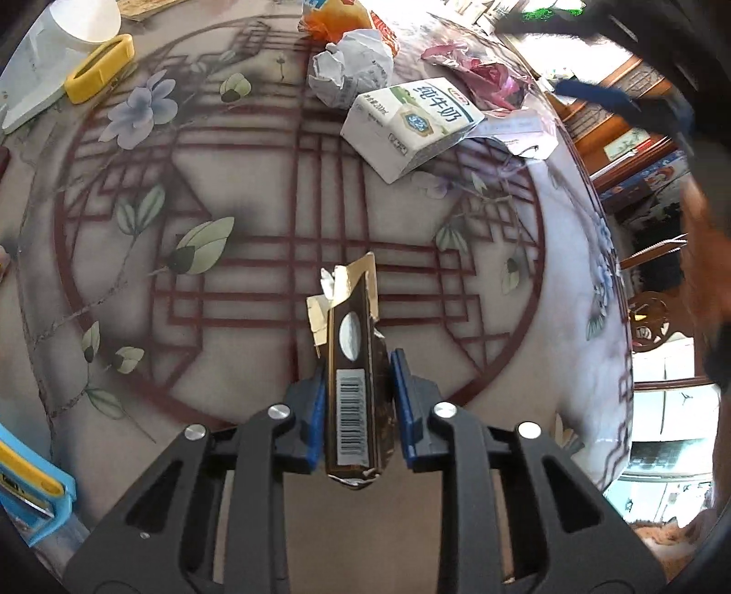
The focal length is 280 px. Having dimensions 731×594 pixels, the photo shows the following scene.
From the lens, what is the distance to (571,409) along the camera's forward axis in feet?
0.640

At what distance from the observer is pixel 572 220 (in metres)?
0.267

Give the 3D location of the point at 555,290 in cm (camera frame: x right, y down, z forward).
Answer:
(17.9, 0.4, 21.7)

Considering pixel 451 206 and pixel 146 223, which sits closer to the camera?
pixel 146 223

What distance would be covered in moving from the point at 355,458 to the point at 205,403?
8.1cm

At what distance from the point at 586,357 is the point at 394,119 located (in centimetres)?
28.6

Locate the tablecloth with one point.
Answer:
[358, 541]

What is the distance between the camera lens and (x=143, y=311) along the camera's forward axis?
0.112m

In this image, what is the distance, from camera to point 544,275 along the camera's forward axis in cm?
21.5

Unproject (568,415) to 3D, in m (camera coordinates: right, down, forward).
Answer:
(0.193, 0.121, 0.192)

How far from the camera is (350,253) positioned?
0.158m

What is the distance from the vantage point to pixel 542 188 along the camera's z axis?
0.254m

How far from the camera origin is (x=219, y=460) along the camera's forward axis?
0.063 meters

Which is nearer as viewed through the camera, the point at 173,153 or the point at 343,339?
the point at 343,339

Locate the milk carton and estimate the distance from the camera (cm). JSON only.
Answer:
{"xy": [411, 124], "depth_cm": 14.8}

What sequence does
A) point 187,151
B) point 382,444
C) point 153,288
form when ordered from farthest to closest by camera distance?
point 187,151, point 153,288, point 382,444

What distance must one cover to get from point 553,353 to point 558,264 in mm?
90

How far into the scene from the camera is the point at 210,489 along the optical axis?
0.174 ft

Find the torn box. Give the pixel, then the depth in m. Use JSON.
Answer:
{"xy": [354, 389], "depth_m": 0.095}

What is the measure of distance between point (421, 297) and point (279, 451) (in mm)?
122
